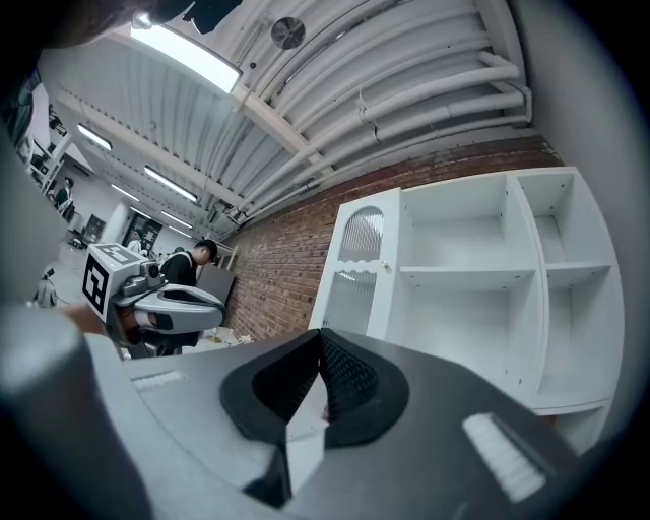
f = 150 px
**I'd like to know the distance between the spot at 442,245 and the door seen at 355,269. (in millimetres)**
404 millimetres

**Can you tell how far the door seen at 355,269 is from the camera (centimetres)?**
53.3 centimetres

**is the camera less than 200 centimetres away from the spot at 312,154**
Yep

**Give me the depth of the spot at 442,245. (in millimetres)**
558 millimetres

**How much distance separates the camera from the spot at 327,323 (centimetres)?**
53.8 centimetres

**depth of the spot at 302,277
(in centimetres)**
122.5 centimetres

